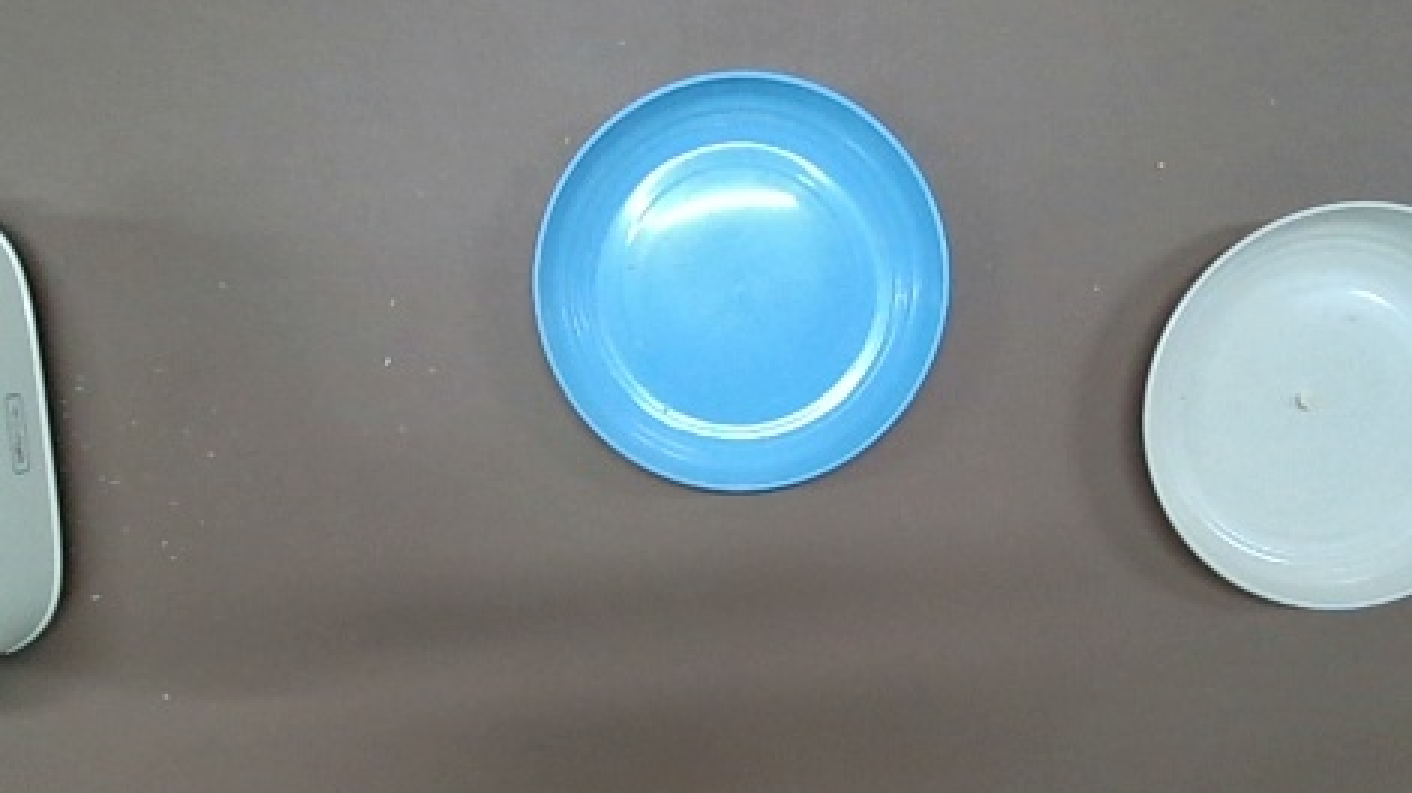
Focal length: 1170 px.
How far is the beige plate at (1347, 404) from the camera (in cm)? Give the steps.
True span ≈ 19.7 cm
Opposite edges: (1347, 202), (1347, 608)
Apparent span = 608 - 202 = 406 px
Distance from the camera = focal length × true span / apparent span = 1170 × 19.7 / 406 = 56.8 cm
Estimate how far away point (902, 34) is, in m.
0.56
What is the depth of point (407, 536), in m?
0.60
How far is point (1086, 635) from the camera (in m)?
0.59
